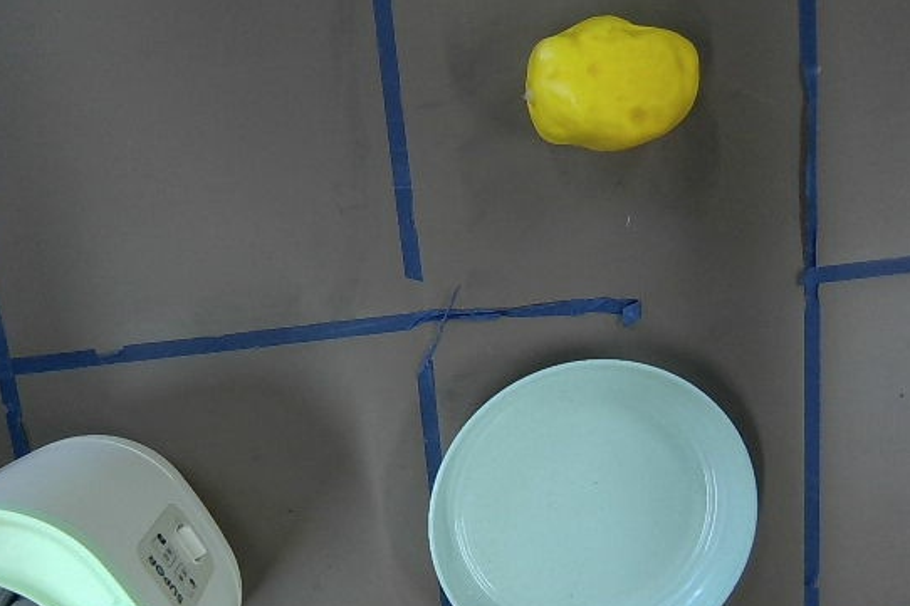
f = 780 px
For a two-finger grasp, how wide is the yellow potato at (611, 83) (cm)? For the yellow potato at (611, 83), the width is 9.0 cm.
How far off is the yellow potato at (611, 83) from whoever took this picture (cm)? The yellow potato at (611, 83) sits 38.7 cm from the camera.
